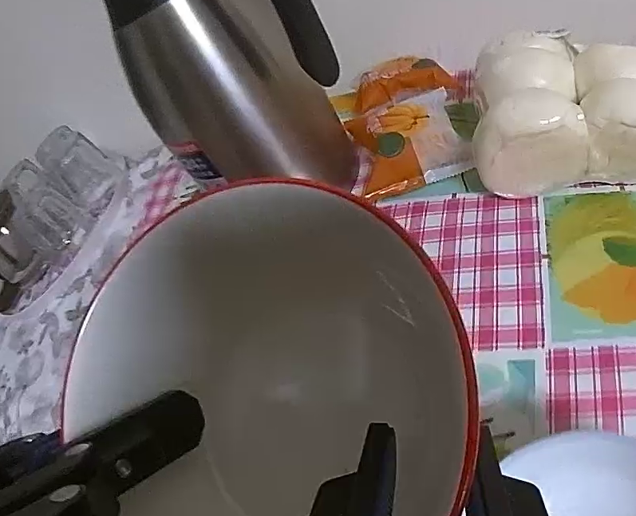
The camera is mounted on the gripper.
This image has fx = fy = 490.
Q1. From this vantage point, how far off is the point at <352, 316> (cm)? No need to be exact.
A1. From the lens, the point at <352, 316> is about 15 centimetres away.

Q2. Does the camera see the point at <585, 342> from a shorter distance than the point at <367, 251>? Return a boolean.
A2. false

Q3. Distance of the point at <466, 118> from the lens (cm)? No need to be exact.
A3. Measured from the camera, the point at <466, 118> is 35 centimetres away.

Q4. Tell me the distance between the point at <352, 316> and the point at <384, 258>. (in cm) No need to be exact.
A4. Going straight from the point at <352, 316> to the point at <384, 258> covers 3 centimetres.

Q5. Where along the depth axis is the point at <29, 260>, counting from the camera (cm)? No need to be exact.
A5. The point at <29, 260> is at a depth of 58 centimetres.

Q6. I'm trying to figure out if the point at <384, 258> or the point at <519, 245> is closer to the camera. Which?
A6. The nearer to the camera, of the point at <384, 258> and the point at <519, 245>, is the point at <384, 258>.

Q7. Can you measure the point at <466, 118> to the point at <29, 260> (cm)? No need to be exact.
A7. The 3D distance between the point at <466, 118> and the point at <29, 260> comes to 56 centimetres.

